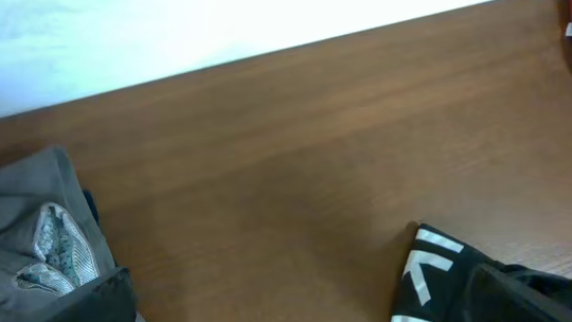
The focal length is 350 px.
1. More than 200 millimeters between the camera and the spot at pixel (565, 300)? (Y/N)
Y
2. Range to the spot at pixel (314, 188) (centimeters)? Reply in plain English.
From the lens, the spot at pixel (314, 188) is about 42.0 centimeters away.
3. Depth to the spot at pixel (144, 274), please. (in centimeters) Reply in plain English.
The spot at pixel (144, 274) lies at roughly 37.6 centimeters from the camera.
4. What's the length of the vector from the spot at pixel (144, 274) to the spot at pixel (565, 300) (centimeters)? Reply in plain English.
As the crow flies, the spot at pixel (144, 274) to the spot at pixel (565, 300) is 38.4 centimeters.
